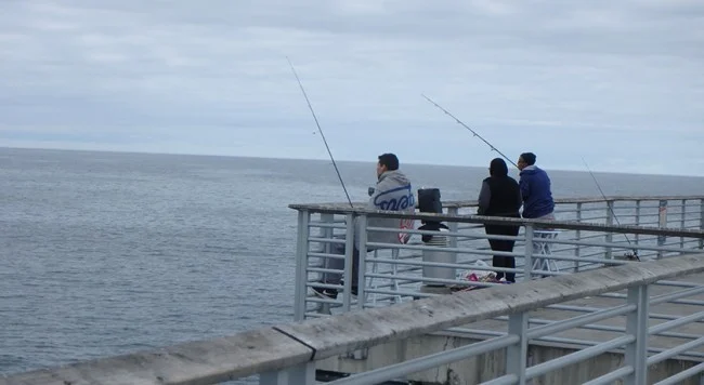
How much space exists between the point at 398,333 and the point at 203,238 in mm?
49999

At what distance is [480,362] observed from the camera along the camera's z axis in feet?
28.7

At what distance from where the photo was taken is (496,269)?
28.9ft

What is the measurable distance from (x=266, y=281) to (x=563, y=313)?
2523 cm

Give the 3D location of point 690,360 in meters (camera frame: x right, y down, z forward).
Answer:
(2.18, 1.08, 7.62)

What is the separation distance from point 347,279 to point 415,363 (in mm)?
6698

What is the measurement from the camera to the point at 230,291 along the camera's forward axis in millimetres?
32844

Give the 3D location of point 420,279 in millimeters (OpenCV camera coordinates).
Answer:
(552, 700, 9500)

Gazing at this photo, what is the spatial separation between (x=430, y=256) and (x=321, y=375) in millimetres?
2137

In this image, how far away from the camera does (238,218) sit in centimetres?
6812

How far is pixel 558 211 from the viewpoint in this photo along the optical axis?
47.5 ft

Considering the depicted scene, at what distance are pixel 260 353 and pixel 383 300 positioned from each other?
9.38m

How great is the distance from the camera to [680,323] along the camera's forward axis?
5266mm

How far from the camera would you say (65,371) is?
2.06 m

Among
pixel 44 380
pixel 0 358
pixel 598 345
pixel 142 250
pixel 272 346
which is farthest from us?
pixel 142 250

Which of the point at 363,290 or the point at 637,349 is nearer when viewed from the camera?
the point at 637,349

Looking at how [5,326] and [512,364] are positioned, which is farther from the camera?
[5,326]

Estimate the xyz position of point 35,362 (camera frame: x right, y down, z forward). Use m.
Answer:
(-5.86, 3.16, 21.89)

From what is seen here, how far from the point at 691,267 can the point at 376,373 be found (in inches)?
102

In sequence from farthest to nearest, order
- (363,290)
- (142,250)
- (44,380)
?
(142,250), (363,290), (44,380)

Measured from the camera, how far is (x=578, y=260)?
8.52 metres

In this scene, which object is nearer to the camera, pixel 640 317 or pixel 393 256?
pixel 640 317

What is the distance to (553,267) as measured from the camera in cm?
1405
